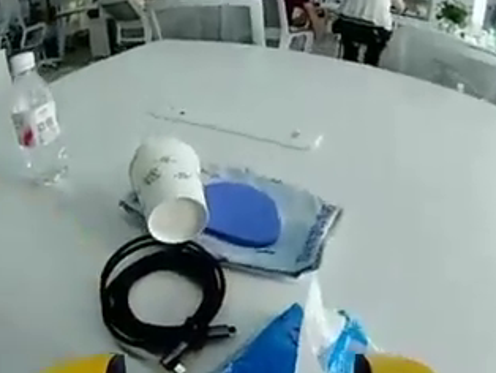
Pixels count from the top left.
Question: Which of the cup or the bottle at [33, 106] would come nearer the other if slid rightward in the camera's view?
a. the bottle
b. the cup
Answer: a. the bottle

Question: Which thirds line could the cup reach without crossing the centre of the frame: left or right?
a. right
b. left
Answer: b. left

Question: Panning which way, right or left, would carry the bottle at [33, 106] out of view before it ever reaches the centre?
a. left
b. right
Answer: b. right

